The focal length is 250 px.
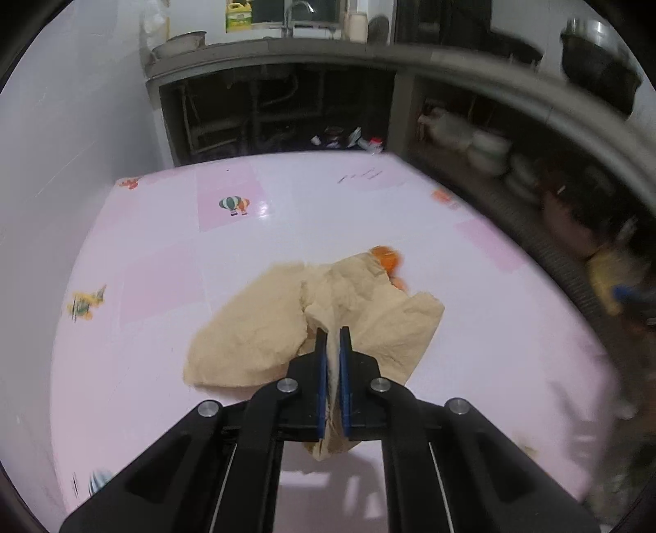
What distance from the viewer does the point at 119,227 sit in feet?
0.879

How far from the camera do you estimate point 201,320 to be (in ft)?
0.612

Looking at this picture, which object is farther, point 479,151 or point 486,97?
point 486,97

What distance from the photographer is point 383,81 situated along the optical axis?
1029mm

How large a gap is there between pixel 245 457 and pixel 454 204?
1.254 feet

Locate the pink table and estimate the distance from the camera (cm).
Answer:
(163,245), 24.4 cm

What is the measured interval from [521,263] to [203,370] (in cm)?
35.5

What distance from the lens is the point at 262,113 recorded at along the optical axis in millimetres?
1074

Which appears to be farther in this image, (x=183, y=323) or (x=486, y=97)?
(x=486, y=97)

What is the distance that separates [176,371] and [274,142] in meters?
1.354

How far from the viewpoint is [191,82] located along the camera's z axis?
2.817 ft

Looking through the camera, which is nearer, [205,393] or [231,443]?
[231,443]

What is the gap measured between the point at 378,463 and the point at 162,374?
0.163 metres

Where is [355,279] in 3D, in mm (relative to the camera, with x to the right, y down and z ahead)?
(16, 2, 152)

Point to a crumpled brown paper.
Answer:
(254,328)

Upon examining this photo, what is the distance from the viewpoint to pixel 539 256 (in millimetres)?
537

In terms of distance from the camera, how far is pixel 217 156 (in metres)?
1.259

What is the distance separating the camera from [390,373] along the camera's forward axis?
5.12 inches

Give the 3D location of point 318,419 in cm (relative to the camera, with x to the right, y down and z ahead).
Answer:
(-0.3, 4.3, 6.7)
